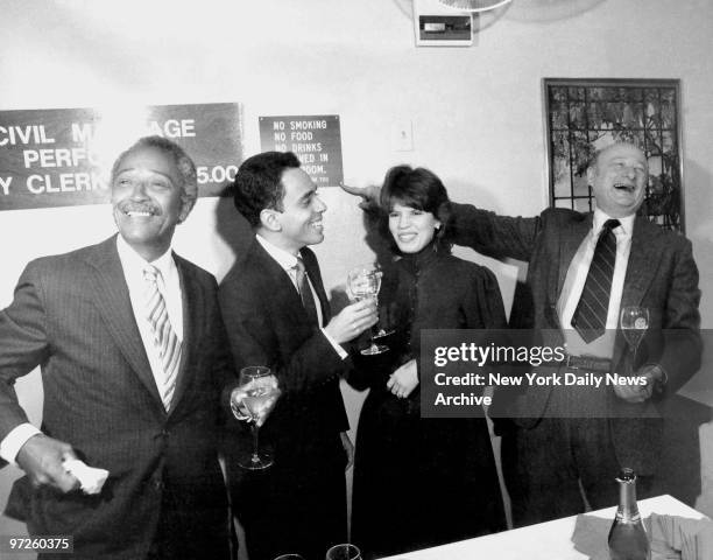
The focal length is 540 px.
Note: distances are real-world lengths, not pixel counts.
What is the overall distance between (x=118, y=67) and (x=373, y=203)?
2.55 ft

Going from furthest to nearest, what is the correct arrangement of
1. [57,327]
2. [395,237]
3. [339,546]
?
1. [395,237]
2. [57,327]
3. [339,546]

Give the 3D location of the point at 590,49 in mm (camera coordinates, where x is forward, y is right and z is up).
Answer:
(1803, 773, 761)

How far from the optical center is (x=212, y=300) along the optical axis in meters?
1.48

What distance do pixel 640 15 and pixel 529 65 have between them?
45cm

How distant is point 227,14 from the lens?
4.93ft

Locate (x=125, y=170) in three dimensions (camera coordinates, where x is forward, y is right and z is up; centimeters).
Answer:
(140, -59, 28)

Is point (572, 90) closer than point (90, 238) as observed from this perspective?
No

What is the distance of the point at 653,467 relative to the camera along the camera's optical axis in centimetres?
176

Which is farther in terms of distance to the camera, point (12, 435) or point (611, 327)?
point (611, 327)

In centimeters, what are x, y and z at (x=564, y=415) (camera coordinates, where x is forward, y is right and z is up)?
(177, 68, -44)

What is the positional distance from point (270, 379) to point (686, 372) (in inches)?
54.0

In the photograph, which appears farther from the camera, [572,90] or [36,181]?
[572,90]

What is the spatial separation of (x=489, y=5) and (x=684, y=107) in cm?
82

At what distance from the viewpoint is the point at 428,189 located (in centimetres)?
164

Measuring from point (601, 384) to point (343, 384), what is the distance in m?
0.84

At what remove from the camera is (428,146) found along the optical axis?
5.55 ft

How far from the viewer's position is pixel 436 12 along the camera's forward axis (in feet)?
5.39

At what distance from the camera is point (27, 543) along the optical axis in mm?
1397

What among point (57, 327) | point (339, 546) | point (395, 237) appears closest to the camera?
point (339, 546)

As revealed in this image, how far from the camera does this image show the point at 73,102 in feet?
4.60

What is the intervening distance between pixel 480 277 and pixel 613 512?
748 mm

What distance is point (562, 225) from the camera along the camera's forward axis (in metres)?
1.76
